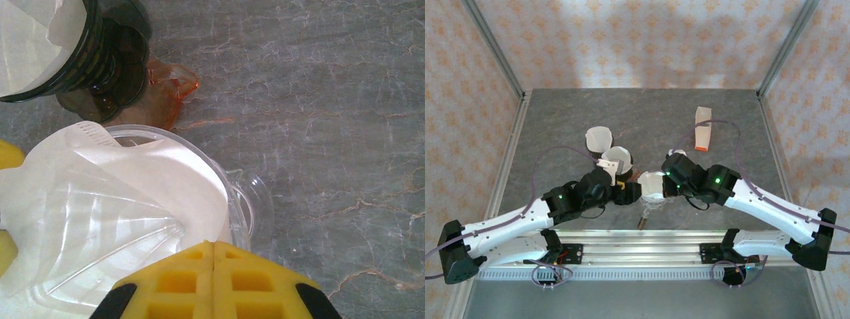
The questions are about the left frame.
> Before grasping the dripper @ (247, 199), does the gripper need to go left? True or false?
false
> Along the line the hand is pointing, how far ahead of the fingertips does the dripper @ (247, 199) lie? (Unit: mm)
163 millimetres
